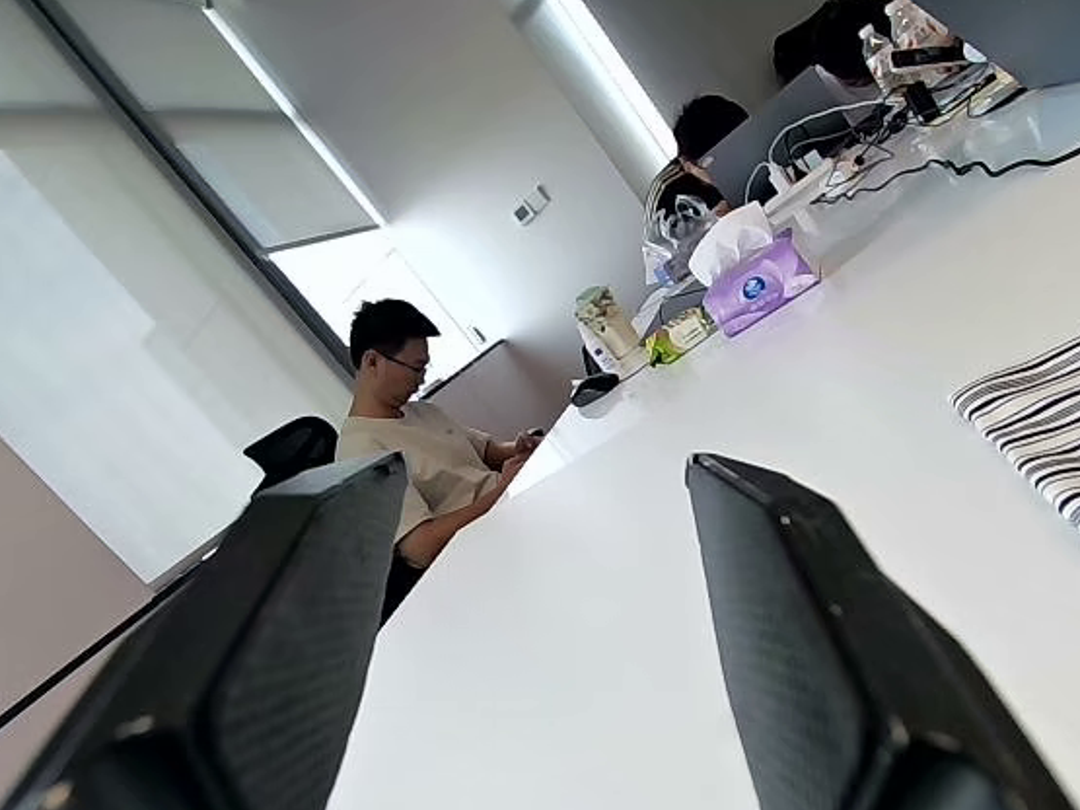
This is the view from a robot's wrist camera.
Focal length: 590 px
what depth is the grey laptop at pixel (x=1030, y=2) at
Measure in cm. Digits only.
55.0
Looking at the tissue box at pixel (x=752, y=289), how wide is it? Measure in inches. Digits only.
2.8
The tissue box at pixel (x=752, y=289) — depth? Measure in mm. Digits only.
712
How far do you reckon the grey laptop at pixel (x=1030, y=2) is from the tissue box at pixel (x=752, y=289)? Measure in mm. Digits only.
356
